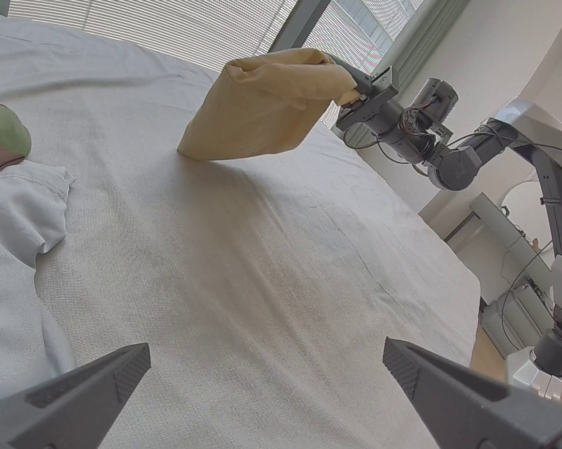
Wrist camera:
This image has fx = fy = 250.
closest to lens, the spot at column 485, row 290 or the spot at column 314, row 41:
The spot at column 314, row 41
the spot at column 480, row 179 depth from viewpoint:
1.94 m
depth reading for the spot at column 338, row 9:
1.16 m
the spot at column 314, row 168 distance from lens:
0.70 m
